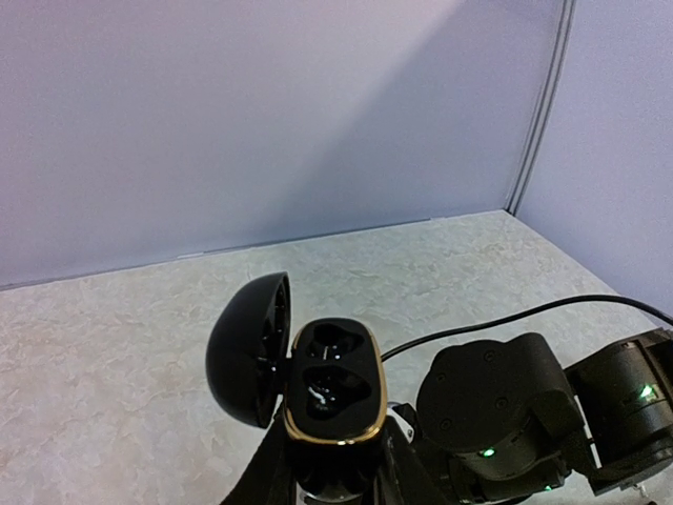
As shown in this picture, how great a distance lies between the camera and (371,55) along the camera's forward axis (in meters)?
0.507

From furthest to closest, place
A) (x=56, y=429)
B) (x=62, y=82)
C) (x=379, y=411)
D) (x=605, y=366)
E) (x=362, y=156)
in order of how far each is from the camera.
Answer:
(x=362, y=156) → (x=62, y=82) → (x=56, y=429) → (x=605, y=366) → (x=379, y=411)

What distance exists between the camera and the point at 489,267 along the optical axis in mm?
616

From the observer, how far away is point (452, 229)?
720mm

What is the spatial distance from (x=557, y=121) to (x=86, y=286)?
40.63 inches

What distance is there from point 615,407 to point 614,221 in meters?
0.713

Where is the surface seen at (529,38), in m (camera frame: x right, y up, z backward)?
(0.436, 0.464, -0.621)

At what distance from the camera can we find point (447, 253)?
642 mm

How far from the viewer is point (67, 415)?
0.274m

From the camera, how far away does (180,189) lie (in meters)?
0.491

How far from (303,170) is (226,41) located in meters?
0.240

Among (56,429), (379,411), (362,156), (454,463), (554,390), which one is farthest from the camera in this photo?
(362,156)

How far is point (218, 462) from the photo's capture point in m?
0.279

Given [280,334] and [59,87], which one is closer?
[280,334]

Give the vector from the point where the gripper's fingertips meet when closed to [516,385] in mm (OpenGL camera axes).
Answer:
(79, -7, -40)

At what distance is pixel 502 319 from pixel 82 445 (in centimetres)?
56.5

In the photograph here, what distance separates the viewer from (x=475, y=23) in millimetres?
549

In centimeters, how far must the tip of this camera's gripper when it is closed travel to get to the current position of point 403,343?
36.5

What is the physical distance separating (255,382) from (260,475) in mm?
21

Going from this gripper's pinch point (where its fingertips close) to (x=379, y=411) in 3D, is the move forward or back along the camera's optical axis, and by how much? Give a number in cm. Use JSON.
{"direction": "back", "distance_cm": 1.7}

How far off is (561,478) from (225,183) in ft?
1.730

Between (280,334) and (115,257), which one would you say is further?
(115,257)

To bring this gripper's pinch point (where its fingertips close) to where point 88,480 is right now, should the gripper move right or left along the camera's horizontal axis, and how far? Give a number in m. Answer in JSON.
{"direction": "left", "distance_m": 0.225}

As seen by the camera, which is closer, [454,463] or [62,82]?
[454,463]

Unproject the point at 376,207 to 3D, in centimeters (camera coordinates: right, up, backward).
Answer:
(8.4, 7.6, -68.3)

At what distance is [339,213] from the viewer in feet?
2.130

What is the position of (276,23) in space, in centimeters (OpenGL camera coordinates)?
(-7.8, 30.6, -42.1)
